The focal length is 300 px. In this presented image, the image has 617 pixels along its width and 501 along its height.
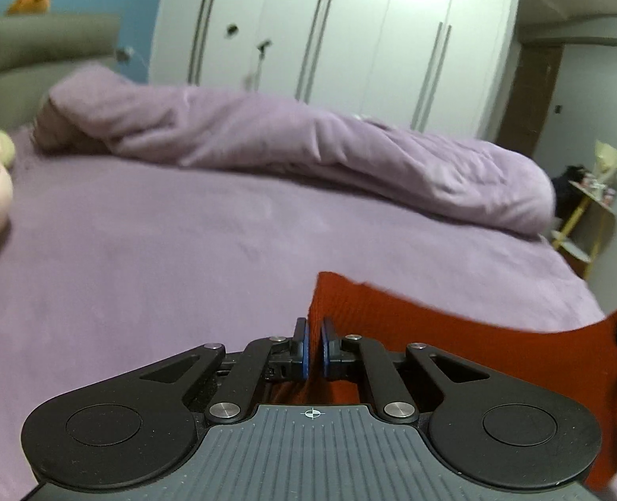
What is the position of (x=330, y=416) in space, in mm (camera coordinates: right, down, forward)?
(5, 38, 60)

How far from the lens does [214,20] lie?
4.810 feet

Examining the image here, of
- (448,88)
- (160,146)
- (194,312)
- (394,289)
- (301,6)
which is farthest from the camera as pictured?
(448,88)

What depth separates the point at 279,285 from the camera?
370 mm

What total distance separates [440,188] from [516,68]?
11.844 feet

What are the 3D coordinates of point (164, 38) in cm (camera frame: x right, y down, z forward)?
(-103.1, -152.5, 152.7)

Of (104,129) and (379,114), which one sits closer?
(104,129)

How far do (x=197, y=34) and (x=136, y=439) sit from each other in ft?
7.361

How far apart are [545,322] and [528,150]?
300.4cm

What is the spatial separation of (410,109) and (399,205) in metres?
1.411

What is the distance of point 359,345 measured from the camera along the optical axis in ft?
0.330

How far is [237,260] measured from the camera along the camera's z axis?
0.395 meters

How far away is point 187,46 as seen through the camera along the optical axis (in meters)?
1.569

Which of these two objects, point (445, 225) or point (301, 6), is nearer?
point (445, 225)

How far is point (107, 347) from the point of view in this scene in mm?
236

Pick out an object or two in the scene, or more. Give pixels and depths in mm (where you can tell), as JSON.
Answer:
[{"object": "bed", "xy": [192, 249], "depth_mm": 397}, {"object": "rolled duvet", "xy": [311, 150], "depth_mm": 628}, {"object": "red knit garment", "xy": [449, 348]}]

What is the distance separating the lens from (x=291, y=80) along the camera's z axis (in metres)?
1.694

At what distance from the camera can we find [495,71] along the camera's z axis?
4.721 feet
